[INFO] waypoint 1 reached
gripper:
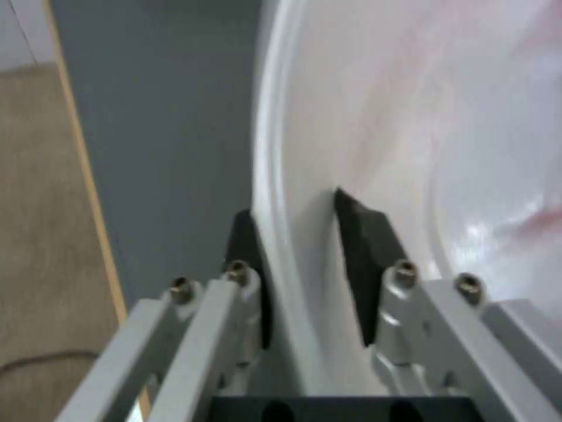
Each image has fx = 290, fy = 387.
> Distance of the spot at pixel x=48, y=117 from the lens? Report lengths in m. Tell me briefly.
1.068 m.
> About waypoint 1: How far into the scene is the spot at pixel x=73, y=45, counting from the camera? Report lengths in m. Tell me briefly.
0.200 m, roughly.
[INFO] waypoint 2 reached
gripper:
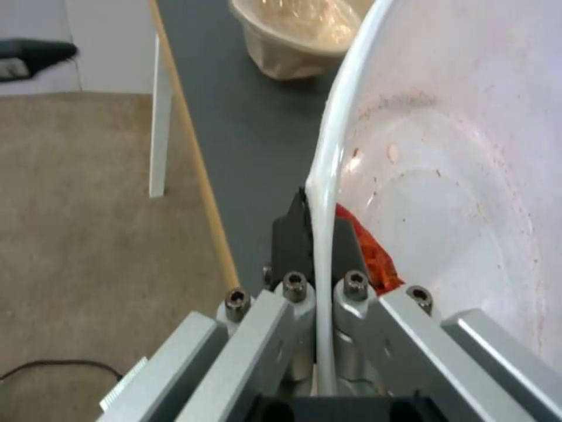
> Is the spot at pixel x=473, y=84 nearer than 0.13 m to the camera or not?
no
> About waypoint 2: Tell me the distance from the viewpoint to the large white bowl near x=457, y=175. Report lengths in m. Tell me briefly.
Somewhere near 0.199 m.
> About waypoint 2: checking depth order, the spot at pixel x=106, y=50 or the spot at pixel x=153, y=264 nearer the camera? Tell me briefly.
The spot at pixel x=153, y=264.
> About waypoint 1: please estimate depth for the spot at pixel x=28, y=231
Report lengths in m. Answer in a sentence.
The depth is 0.880 m.
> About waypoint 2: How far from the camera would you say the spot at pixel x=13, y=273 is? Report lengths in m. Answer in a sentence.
Its depth is about 0.882 m.
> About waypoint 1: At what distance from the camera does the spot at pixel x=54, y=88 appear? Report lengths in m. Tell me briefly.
About 1.128 m.
